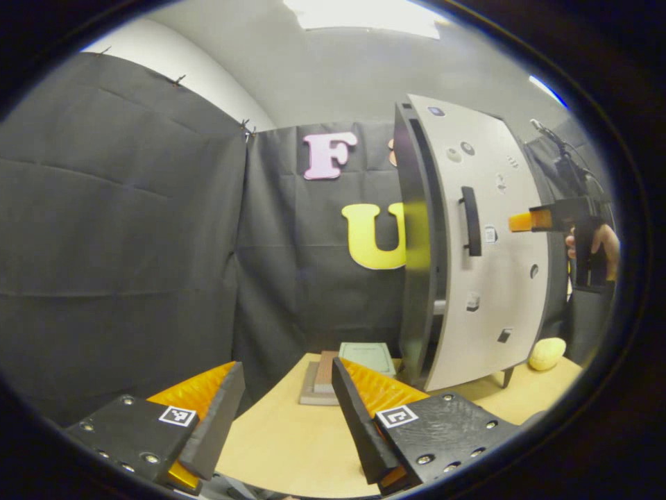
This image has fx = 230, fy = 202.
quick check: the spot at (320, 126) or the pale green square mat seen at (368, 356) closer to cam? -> pale green square mat seen at (368, 356)
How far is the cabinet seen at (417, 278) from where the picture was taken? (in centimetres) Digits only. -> 60.6
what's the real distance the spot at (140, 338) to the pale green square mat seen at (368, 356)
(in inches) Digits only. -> 30.4
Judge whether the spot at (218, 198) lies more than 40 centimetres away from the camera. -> Yes.
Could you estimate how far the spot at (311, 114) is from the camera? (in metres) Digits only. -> 2.382
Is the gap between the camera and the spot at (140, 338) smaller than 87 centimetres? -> Yes.
